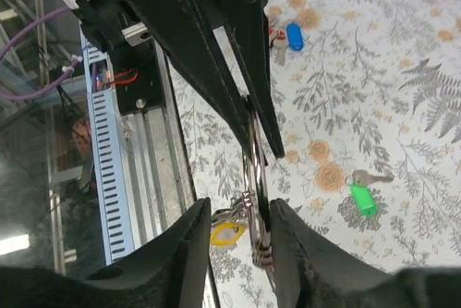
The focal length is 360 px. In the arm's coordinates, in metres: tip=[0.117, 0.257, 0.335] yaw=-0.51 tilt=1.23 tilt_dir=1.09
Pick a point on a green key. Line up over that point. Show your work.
Green key: at (361, 200)
Where the gripper would land: (244, 212)
Error right in the picture ≈ 0.123 m
Error up in the picture ≈ 0.079 m
Picture right, in the arm's axes = (cos(yaw), sin(yaw)) = (cos(-0.51), sin(-0.51)) = (0.873, -0.488)
Picture up, in the arm's axes = (-sin(yaw), cos(yaw)) = (0.488, 0.873)
Move = error right × picture right + error up × picture up = 0.123 × (0.873, -0.488) + 0.079 × (0.488, 0.873) = (0.146, 0.009) m
New position = tip + move = (0.117, 0.257) + (0.146, 0.009) = (0.263, 0.266) m
Length of the move = √(0.146² + 0.009²) = 0.146 m
Lined up before the move (within 0.02 m)? 0.146 ≥ 0.02, so no
